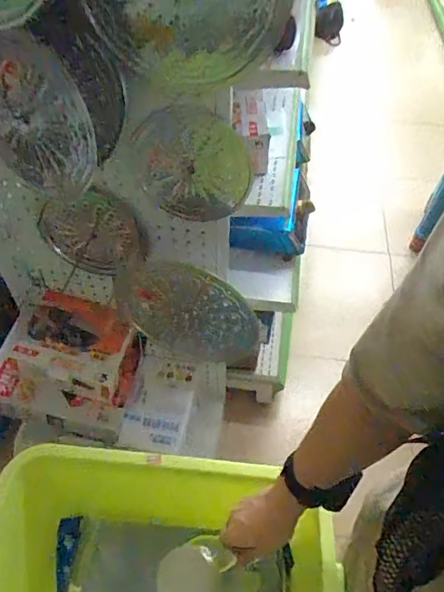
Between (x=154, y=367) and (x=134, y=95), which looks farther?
(x=154, y=367)

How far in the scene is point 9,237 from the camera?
113.6cm

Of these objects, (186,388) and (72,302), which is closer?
(72,302)

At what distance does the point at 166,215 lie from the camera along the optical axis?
0.950m

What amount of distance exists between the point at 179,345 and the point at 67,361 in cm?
32.4

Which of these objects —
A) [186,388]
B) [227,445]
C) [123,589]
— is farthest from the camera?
[227,445]

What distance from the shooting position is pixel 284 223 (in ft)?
4.043

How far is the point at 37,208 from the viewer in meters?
1.021

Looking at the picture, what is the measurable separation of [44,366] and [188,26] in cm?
81.9

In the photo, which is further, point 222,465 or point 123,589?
point 123,589

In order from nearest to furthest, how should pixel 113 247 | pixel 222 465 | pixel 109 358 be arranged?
pixel 222 465
pixel 113 247
pixel 109 358

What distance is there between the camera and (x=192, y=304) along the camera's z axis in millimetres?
987

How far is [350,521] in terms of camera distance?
620 mm

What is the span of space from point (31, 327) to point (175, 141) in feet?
2.042

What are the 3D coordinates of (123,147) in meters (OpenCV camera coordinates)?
(-0.170, -0.257, 0.803)

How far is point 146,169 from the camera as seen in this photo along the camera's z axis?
85.5 cm

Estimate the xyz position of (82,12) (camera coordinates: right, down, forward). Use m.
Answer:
(-0.186, -0.379, 0.620)

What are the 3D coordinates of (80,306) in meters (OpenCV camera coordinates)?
(-0.376, 0.028, 1.227)

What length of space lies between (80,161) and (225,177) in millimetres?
272

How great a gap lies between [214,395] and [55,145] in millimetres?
904

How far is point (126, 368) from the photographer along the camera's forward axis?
1271mm

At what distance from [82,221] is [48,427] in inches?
21.59

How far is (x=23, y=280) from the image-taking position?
1.235 m
